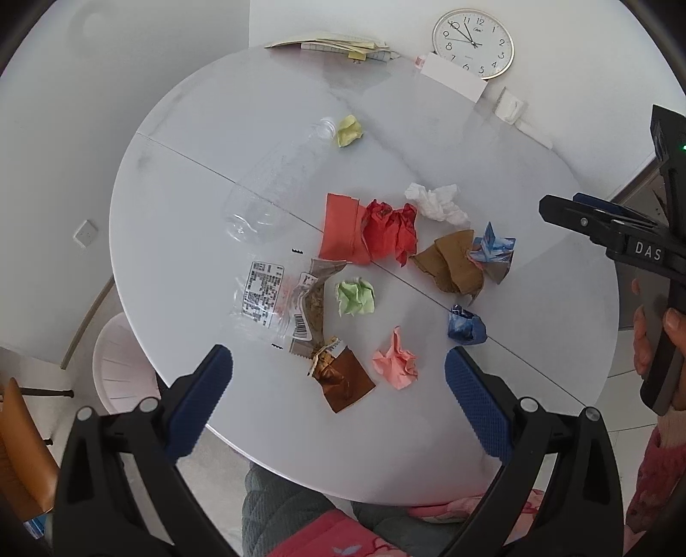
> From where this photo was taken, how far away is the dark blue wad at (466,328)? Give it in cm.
It's about 25.8 centimeters away.
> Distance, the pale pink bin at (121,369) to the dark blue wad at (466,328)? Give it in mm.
About 676 millimeters, straight-line.
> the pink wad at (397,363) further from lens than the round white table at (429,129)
No
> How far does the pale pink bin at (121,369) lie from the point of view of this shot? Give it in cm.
Looks like 42.5 centimeters.
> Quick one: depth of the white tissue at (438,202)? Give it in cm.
The depth is 31.1 centimeters.
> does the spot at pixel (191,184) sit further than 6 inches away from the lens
Yes
